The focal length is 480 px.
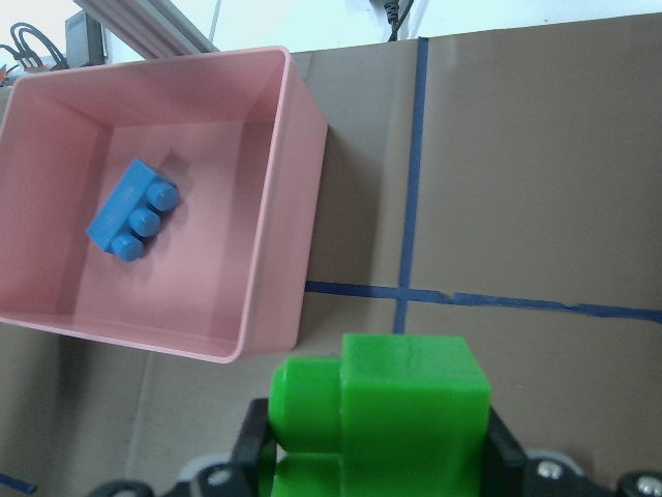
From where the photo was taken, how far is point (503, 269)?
14.68 inches

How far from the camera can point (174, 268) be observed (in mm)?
491

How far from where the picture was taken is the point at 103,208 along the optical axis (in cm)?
49.6

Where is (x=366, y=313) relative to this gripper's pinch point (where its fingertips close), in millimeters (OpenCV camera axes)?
(17, -3, 246)

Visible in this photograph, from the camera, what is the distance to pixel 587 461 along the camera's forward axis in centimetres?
32.6

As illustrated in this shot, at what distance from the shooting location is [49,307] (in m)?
0.525

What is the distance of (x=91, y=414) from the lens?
1.621ft

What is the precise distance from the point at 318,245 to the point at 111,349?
0.828 feet

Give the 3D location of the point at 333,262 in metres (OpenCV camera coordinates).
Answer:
(0.000, 0.012, 0.427)

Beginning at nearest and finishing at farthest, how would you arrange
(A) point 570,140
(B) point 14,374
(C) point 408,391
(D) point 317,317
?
(C) point 408,391, (A) point 570,140, (D) point 317,317, (B) point 14,374

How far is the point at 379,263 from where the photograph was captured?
1.350 ft

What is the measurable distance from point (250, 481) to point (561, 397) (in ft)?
0.965

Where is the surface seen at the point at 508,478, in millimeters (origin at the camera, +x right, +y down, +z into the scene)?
(42, 55, 114)

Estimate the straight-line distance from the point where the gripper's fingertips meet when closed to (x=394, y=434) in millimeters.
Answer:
47

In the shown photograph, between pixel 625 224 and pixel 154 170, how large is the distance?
0.426 metres

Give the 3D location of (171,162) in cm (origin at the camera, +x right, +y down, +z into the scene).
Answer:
(-17.6, -9.4, 52.2)

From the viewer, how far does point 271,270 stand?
1.183ft

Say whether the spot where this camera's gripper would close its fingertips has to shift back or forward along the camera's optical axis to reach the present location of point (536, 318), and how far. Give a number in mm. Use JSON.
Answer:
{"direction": "forward", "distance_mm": 197}

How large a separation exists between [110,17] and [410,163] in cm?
29.8

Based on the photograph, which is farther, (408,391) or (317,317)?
(317,317)

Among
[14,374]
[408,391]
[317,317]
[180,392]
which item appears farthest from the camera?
[14,374]

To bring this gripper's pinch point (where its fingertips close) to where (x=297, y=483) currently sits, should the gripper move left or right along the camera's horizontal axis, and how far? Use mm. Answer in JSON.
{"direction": "left", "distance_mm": 21}

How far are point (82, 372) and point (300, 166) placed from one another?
1.088 feet

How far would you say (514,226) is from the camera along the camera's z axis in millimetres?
377

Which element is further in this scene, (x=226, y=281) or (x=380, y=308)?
(x=226, y=281)

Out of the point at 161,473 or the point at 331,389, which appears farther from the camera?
the point at 161,473

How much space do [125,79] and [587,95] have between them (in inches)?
15.90
